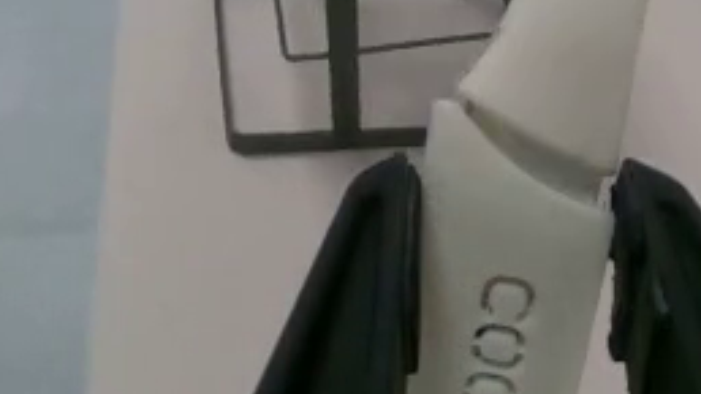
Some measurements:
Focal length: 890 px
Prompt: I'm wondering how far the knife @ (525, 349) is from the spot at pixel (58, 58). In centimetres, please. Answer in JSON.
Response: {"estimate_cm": 151.4}

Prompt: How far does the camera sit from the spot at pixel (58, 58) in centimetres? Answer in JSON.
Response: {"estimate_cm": 152.4}

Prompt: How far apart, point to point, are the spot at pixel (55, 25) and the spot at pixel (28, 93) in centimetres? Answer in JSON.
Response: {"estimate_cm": 16.1}

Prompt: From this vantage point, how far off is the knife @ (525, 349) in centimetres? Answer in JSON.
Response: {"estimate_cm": 11.6}

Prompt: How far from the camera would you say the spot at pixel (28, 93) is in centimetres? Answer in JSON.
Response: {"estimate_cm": 147.1}

